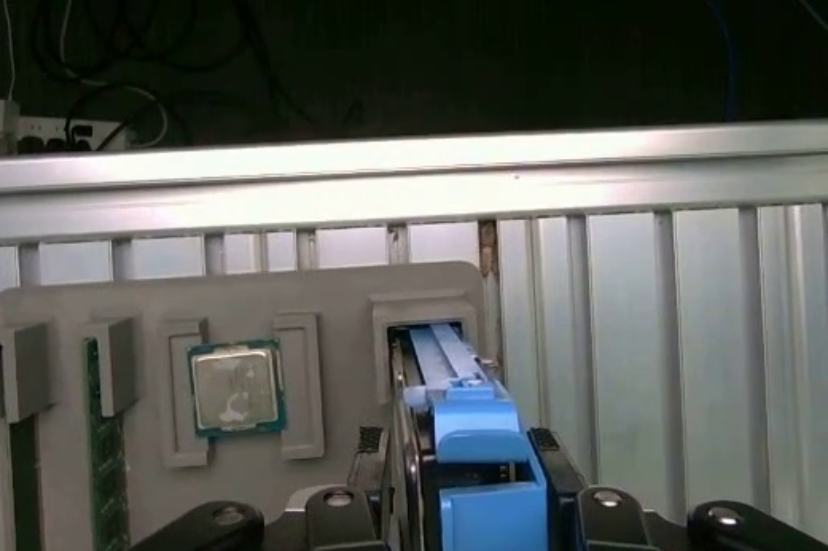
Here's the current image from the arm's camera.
Operator: Based on the photo, is the processor chip narrow enough to grip with fingers that open to 0.055 meters?
Robot: yep
Operator: which direction does the disk need to be dragged to reach the processor chip, right or left?
Robot: left
Operator: Express, in the camera's frame, the shift needed to bring the disk seen at (456, 392) to the location of the grey holder tray seen at (136, 308): left/right, up/down, forward/back. In m, please.
Robot: left 0.127; up 0.000; forward 0.119
Operator: Would a robot that picked up the disk and carried it to the processor chip need to move it farther from the camera or closer to the camera?
Robot: farther
